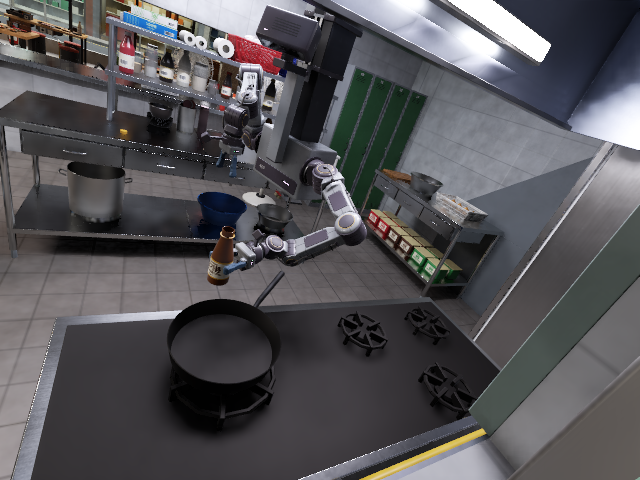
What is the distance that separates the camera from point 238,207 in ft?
9.649

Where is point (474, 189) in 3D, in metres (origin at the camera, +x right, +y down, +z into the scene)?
(1.781, -0.582, 3.697)

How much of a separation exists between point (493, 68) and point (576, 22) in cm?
40.9

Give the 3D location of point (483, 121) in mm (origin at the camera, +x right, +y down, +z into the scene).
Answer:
(1860, -1348, 3648)

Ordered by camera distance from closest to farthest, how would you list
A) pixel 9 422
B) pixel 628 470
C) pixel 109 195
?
1. pixel 628 470
2. pixel 9 422
3. pixel 109 195

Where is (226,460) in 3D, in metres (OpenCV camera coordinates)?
(-0.204, 0.482, 0.701)

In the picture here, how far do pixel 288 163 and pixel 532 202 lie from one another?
8.745ft

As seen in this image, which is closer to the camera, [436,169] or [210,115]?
[210,115]

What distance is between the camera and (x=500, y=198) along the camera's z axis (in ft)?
10.431

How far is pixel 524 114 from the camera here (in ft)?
10.723

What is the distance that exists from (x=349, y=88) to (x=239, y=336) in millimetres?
3543

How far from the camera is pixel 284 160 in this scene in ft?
4.087

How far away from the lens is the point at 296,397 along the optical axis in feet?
2.923

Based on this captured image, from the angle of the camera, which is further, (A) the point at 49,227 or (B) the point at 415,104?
(B) the point at 415,104

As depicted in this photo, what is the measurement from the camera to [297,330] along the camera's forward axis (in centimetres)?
112.0

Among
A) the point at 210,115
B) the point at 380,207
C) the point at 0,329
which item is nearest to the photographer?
the point at 0,329

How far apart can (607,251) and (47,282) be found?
252.7 centimetres

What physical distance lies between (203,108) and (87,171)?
38.23 inches

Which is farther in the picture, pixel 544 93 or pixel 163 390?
pixel 544 93

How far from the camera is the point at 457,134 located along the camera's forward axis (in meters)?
3.931

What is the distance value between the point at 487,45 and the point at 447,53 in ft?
0.585

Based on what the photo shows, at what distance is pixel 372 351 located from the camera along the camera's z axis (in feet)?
3.772

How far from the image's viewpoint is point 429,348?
1.270m
